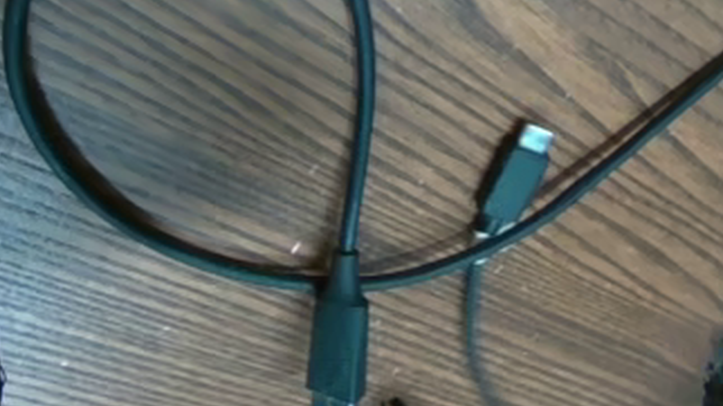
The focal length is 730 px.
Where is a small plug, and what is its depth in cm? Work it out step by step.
Pixel: (342, 308)
Edges: (311, 348), (367, 352)
Span in pixels = sqrt((367 - 311)**2 + (352 - 348)**2) = 56 px
True span ~ 1.5 cm
Distance = focal length * true span / span in pixels = 730 * 1.5 / 56 = 19.6 cm
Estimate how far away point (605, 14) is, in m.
0.189
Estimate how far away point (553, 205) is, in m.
0.209
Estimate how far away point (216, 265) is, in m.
0.178
